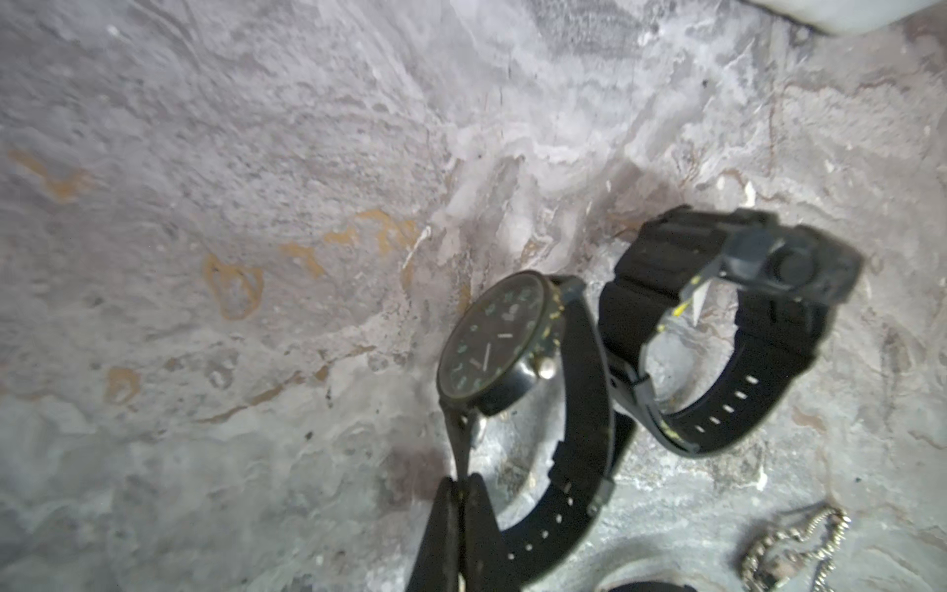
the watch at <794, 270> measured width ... 7.5 cm
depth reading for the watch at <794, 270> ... 8.4 cm
